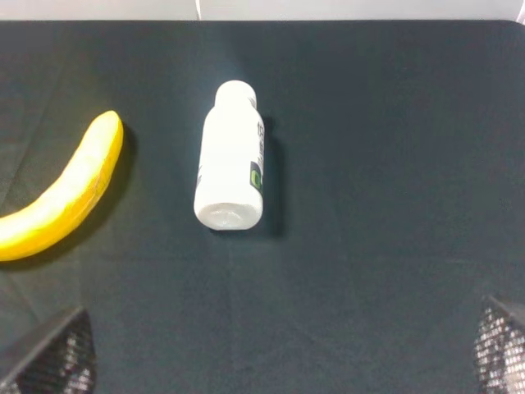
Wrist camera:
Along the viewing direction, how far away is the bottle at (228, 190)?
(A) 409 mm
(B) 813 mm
(A)
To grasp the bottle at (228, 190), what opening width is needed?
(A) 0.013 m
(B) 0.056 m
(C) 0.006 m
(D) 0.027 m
(B)
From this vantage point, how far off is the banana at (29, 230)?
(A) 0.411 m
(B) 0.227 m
(A)
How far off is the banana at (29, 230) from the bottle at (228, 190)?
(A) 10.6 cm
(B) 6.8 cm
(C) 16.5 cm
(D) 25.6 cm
(C)
